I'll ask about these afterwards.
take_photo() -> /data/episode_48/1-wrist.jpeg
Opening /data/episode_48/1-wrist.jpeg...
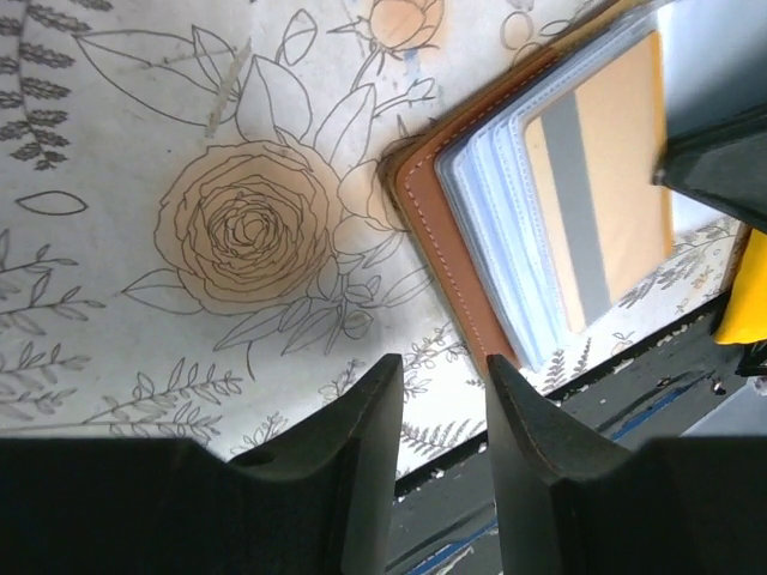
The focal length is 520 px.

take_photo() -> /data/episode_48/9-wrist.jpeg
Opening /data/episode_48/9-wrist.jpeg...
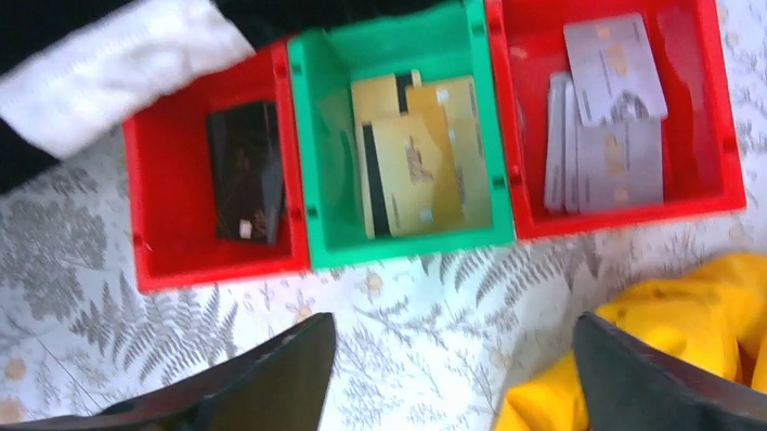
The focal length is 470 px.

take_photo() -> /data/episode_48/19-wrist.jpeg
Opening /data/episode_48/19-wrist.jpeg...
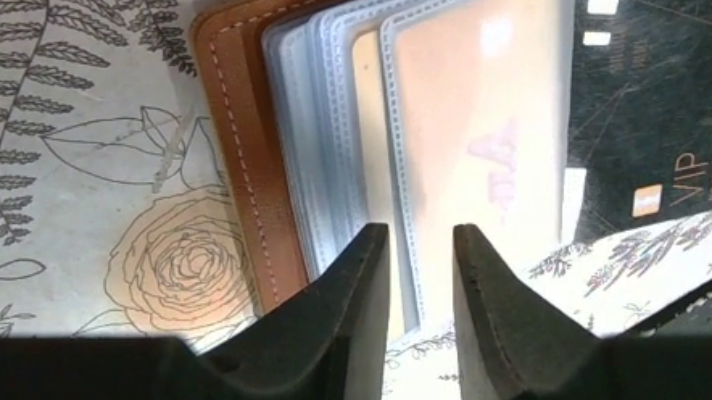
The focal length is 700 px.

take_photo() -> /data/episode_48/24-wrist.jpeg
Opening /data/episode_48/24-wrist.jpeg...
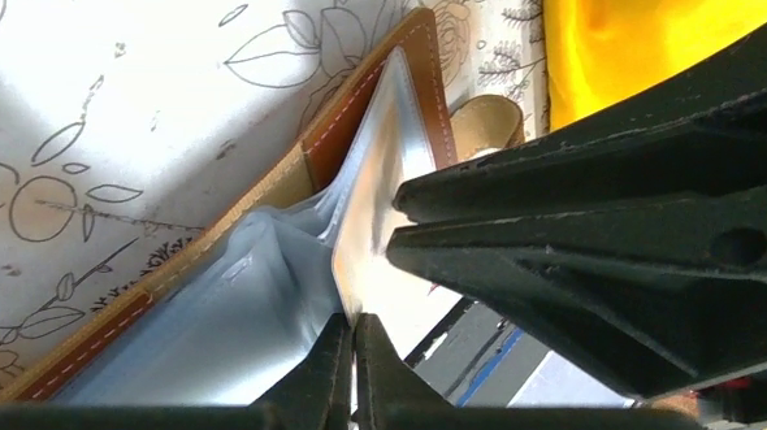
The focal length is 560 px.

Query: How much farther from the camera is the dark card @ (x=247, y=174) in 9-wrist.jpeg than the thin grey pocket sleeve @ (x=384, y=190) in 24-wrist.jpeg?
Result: 21.0cm.
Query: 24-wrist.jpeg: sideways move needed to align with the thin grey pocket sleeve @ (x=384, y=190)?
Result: Right by 0.7cm.
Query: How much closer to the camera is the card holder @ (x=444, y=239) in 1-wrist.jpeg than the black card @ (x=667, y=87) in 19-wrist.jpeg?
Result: 4.2cm.
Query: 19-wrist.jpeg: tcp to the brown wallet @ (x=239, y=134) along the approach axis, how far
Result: 0.7cm.
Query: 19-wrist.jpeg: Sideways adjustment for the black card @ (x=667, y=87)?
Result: Right by 6.3cm.
